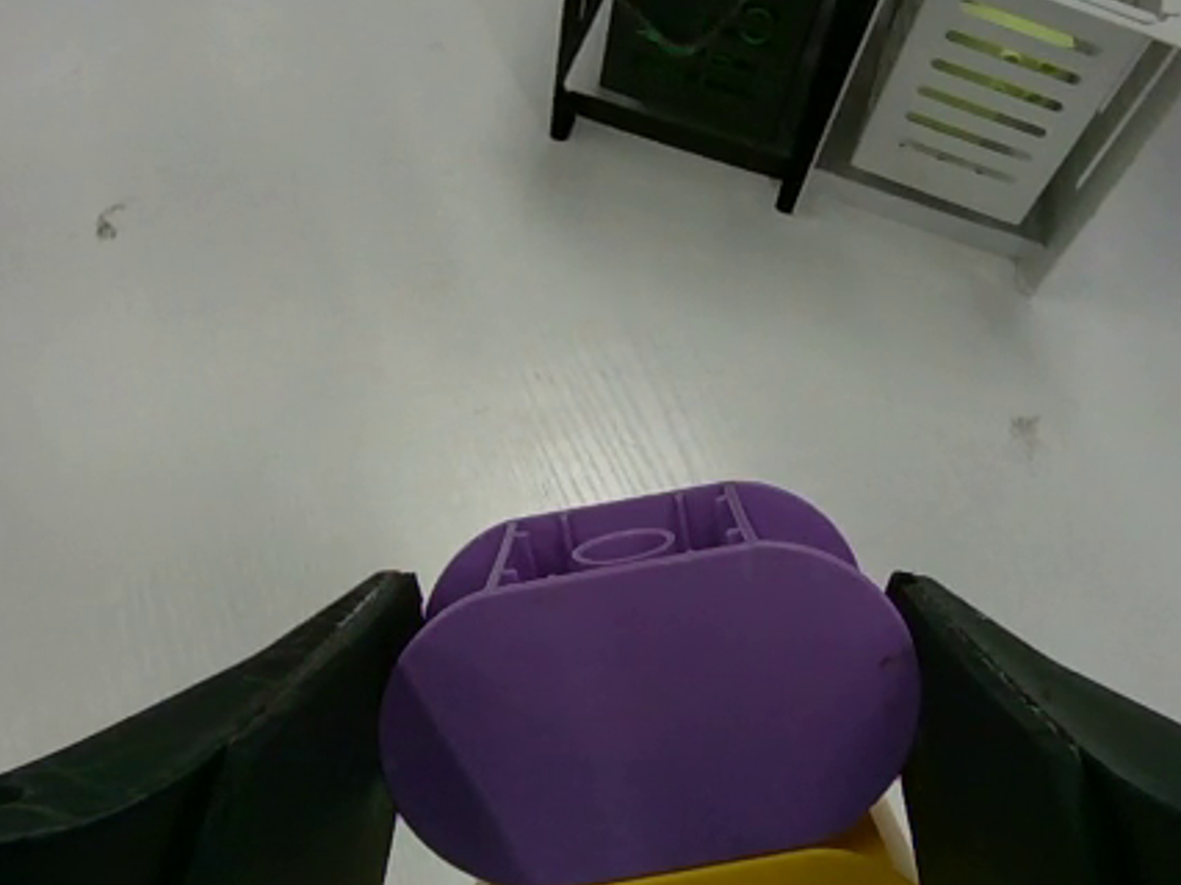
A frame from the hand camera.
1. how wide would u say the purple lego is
Roughly 0.061 m
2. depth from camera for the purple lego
Roughly 0.123 m
